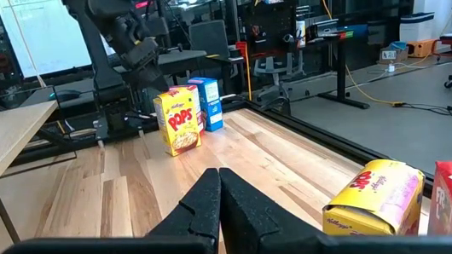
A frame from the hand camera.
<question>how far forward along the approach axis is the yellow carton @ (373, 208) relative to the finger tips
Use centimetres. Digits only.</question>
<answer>4.4</answer>
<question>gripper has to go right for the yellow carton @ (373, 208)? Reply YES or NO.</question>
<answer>YES</answer>
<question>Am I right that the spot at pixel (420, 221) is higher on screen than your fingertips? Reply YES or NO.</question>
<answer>NO</answer>
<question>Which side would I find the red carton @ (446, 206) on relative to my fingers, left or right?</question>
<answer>right</answer>
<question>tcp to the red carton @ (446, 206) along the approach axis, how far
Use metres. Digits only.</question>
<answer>0.064</answer>
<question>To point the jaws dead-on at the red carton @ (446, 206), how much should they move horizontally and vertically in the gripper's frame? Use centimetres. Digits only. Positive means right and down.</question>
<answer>16.3, 5.9</answer>
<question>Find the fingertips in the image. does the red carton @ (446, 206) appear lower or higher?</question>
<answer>lower</answer>
